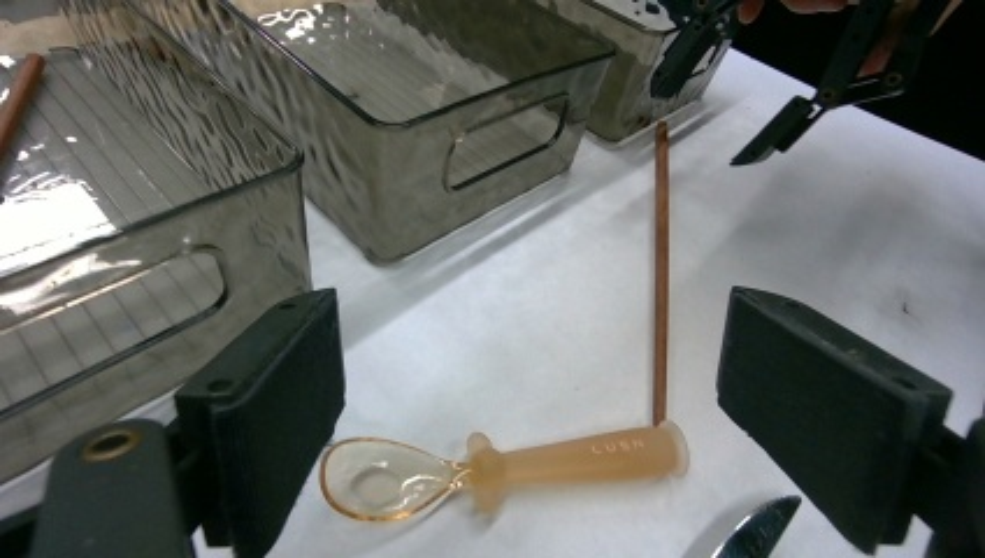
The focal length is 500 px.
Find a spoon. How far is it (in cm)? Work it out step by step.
Location: (384, 480)
Opposite edges: (321, 481), (685, 462)
Span in the image = √((685 − 321)² + (481 − 462)²) = 364 px
Physical span ≈ 13.0 cm
Distance = focal length × physical span ÷ span in the image = 500 × 13.0 ÷ 364 = 17.9 cm
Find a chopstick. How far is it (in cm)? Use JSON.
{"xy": [660, 266], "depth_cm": 26.9}
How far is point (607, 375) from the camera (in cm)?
21.9
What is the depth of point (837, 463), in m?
0.072
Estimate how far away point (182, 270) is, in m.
0.212
